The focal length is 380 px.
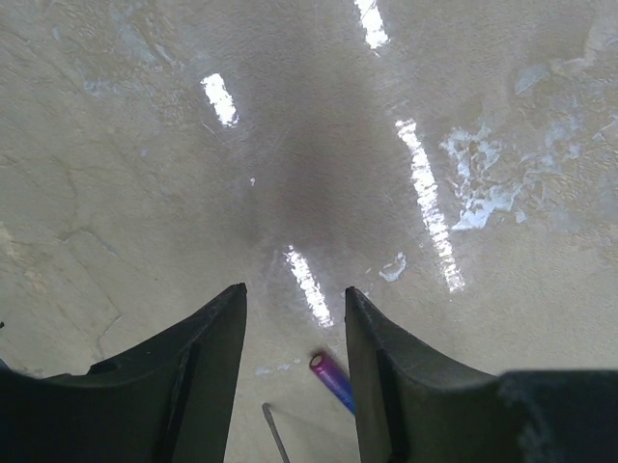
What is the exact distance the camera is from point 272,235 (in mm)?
166

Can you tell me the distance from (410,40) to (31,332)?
225mm

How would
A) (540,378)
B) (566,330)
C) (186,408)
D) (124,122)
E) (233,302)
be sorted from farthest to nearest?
(566,330)
(124,122)
(233,302)
(186,408)
(540,378)

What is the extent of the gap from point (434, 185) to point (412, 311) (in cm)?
6.1

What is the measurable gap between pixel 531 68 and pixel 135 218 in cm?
17.0

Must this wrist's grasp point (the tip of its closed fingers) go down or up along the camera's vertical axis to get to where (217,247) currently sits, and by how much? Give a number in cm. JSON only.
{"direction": "up", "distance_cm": 1.9}

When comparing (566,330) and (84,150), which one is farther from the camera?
(566,330)

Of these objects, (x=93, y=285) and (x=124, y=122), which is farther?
(x=93, y=285)

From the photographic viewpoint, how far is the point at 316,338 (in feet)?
0.610

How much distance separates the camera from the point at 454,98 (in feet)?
0.464

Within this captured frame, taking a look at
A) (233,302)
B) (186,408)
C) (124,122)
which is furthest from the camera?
(124,122)

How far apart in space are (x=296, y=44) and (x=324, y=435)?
0.198 meters

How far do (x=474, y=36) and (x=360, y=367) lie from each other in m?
0.120

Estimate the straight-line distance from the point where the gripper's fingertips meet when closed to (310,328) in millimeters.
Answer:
42

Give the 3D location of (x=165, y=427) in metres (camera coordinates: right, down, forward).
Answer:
(-0.027, 0.034, 0.066)

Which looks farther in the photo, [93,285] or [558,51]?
[93,285]

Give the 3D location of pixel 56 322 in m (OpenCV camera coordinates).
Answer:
(-0.131, 0.045, 0.189)

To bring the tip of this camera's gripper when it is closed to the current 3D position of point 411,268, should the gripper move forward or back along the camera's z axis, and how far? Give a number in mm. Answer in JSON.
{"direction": "forward", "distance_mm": 21}

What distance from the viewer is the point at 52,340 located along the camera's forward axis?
19.3 centimetres

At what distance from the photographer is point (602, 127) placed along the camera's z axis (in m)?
0.143

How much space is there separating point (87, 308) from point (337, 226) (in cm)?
13.1

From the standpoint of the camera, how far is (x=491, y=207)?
15.7 cm

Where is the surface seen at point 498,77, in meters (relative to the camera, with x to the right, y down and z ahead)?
(0.068, -0.058, 0.138)

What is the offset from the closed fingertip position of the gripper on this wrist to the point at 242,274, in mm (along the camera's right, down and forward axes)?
(-25, -6, 26)

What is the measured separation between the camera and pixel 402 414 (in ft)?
0.196

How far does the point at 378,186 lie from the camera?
15.6 cm

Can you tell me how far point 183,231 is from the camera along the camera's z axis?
16.7 cm
